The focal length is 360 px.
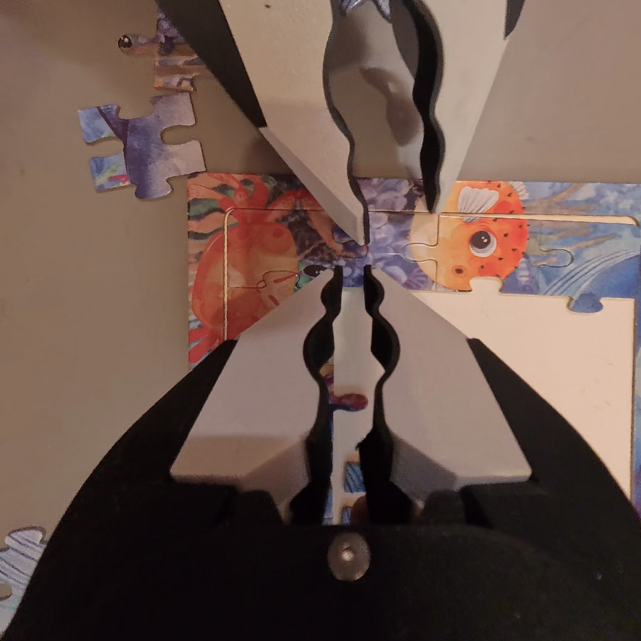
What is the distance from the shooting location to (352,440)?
16.6cm

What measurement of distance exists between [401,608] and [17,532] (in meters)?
0.20

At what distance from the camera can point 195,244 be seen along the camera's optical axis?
0.16 metres

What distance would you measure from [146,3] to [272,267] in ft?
0.41

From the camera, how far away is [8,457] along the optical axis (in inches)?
6.78

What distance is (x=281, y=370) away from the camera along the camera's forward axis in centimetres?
8.6

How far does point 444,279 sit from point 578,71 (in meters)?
0.11

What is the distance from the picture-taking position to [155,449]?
0.07m

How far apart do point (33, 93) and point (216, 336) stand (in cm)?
12.7

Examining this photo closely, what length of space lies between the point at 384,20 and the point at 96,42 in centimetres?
12.4

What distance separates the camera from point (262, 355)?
0.299 ft

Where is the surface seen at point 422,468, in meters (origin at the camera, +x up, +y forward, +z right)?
(-0.027, 0.067, 0.019)

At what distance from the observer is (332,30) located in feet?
0.29

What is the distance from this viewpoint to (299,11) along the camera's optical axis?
84mm

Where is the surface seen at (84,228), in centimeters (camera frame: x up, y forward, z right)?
(4.0, 16.5, -10.0)

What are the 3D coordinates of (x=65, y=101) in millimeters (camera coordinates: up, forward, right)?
(93, 161, -107)

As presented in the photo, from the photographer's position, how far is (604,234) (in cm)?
15.4

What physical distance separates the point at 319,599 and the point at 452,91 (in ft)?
0.41
